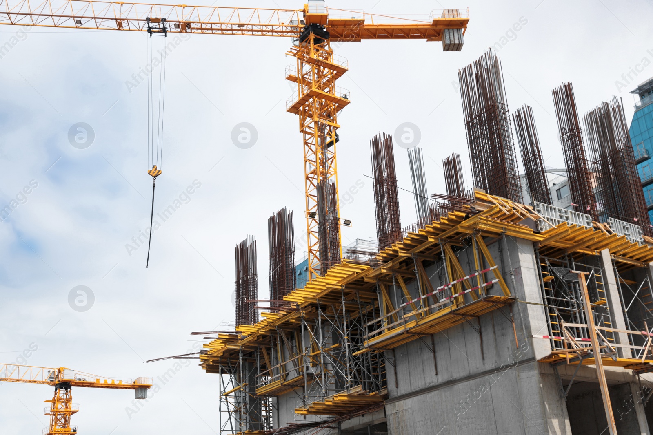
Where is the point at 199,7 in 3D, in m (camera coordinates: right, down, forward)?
(-10.57, -17.56, 57.12)

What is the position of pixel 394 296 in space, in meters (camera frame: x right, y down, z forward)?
(3.08, 3.62, 31.28)

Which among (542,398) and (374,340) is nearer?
(542,398)

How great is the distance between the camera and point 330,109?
54.5m

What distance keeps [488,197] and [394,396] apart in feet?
32.0

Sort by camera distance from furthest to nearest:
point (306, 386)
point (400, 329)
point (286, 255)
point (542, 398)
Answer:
1. point (286, 255)
2. point (306, 386)
3. point (400, 329)
4. point (542, 398)

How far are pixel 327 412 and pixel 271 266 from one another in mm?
17336

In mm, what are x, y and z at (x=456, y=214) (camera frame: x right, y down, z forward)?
(4957, -125, 26125)

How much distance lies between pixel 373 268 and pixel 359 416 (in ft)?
25.5

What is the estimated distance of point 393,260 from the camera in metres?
29.7

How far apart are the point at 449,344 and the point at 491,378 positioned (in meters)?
2.72

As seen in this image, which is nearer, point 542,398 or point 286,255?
point 542,398

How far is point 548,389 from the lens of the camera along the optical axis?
960 inches

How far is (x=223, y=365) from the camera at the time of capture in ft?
146

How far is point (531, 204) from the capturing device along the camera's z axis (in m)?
29.0

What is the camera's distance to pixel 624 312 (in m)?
29.7

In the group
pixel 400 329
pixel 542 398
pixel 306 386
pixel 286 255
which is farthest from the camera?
pixel 286 255

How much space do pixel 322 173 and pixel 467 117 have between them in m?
20.3

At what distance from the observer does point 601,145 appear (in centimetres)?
3825

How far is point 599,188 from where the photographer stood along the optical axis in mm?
39031

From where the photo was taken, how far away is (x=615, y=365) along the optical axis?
26141mm

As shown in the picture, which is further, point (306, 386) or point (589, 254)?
point (306, 386)

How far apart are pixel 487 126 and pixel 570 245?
23.4ft
